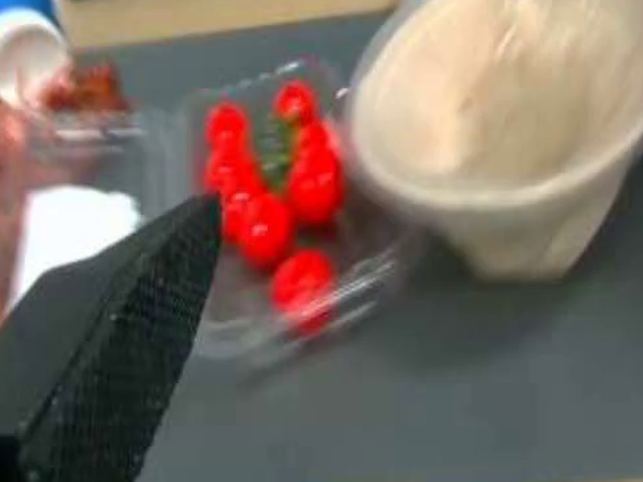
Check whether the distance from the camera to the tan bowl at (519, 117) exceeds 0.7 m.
no
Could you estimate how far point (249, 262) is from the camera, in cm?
Roughly 34.7 cm.
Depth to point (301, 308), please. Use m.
Its depth is about 0.289 m.
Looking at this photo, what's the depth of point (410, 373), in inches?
11.2 in, roughly.
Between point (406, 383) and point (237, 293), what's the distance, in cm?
That's roughly 10.1 cm.
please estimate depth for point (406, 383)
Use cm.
28.0 cm from the camera.
